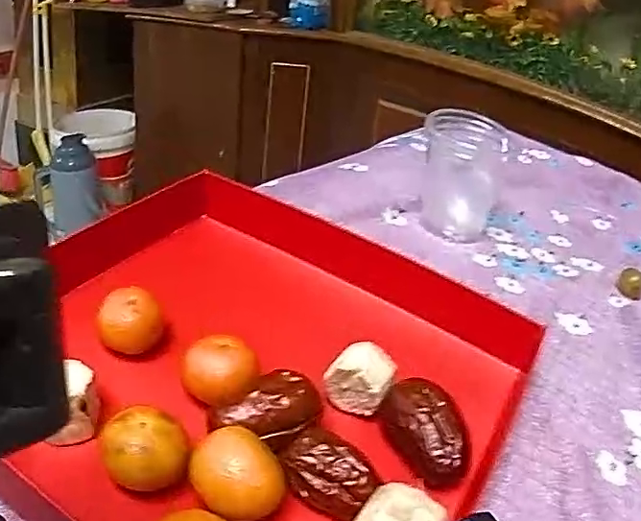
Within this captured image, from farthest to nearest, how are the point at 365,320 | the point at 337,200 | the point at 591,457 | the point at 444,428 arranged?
the point at 337,200 > the point at 365,320 > the point at 591,457 > the point at 444,428

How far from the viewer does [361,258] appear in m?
0.352

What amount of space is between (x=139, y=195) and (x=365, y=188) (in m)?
1.561

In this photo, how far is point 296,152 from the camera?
1.659m

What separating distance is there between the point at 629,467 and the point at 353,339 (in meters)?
0.171

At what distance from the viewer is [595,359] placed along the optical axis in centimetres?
35.3

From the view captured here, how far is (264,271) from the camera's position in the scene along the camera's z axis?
357 mm

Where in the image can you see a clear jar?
(462, 175)

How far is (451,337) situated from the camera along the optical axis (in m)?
0.336

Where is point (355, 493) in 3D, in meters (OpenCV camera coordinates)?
(0.015, 0.087, 0.210)

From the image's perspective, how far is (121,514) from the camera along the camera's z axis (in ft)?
0.656

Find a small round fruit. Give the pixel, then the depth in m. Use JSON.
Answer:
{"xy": [632, 281], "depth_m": 0.431}

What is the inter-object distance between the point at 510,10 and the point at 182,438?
1377 millimetres

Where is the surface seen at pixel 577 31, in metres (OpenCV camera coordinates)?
(0.623, -0.560, 1.244)

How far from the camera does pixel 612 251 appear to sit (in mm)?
502

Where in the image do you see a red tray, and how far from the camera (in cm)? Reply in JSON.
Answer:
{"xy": [275, 274], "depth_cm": 35.4}

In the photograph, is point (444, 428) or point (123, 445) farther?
point (444, 428)

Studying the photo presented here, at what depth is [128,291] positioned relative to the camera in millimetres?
271

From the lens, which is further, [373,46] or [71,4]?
[71,4]

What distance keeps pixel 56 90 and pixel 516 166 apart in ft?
6.207
